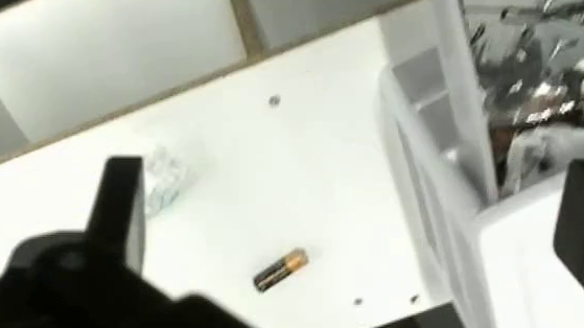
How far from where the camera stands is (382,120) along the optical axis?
0.544m

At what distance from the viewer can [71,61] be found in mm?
780

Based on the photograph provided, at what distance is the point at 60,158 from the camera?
0.523 meters

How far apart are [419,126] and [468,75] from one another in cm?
10.3

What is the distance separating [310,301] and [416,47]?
0.745 ft

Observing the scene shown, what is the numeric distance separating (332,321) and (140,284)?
550 mm

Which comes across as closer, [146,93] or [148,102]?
[148,102]

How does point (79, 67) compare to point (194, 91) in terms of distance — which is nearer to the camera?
point (194, 91)

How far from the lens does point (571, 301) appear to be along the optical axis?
1.347 ft

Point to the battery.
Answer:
[280,268]

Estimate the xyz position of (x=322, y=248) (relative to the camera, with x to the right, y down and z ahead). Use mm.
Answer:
(22, 65, 600)

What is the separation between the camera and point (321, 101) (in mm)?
531

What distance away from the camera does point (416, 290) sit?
0.636m

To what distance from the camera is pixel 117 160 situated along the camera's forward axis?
0.148 m

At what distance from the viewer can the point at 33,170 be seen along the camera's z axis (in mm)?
524

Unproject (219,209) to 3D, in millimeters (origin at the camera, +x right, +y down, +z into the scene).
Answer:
(-54, 34, 565)

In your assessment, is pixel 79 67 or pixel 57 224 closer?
pixel 57 224

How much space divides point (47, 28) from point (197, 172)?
12.41 inches
